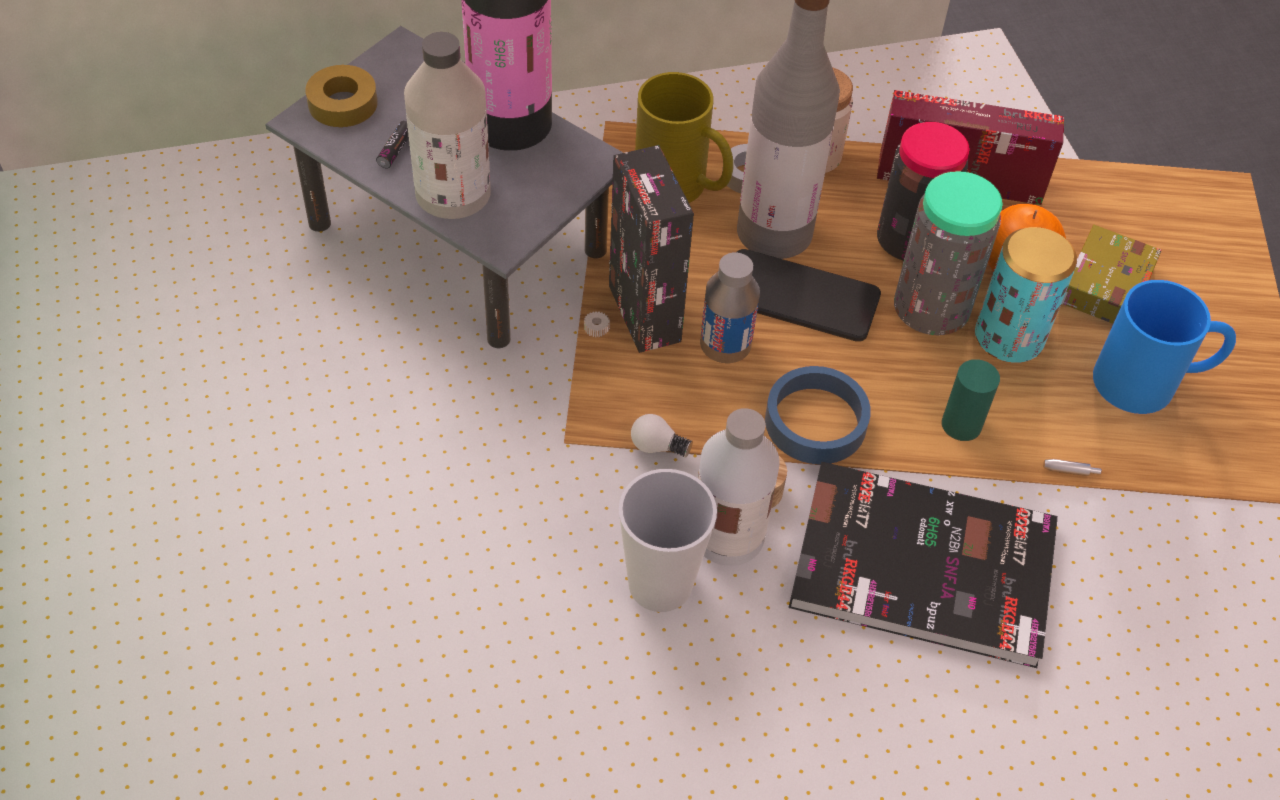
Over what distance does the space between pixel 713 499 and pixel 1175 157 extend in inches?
74.18

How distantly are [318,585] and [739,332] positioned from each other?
432mm

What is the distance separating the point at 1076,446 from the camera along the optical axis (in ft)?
4.497

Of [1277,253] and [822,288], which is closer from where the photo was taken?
[822,288]

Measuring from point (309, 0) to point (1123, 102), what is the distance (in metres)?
1.746

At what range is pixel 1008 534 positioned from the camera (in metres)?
1.293

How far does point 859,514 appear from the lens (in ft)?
4.264

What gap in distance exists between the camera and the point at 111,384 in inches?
54.03

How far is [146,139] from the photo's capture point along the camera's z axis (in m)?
1.721

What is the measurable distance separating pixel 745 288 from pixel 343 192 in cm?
44.4

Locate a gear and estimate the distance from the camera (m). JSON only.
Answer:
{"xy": [594, 320], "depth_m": 1.430}

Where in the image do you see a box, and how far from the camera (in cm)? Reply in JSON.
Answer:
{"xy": [992, 139], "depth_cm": 149.4}

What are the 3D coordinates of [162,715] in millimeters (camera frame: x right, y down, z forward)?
(-371, 245, 1183)

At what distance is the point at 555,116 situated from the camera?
1416 millimetres

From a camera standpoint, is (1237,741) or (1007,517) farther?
(1007,517)

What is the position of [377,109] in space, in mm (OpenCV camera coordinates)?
(-243, -269, 1413)

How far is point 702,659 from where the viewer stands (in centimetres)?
123.1

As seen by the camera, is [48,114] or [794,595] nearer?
[794,595]

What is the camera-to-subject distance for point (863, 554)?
4.186ft
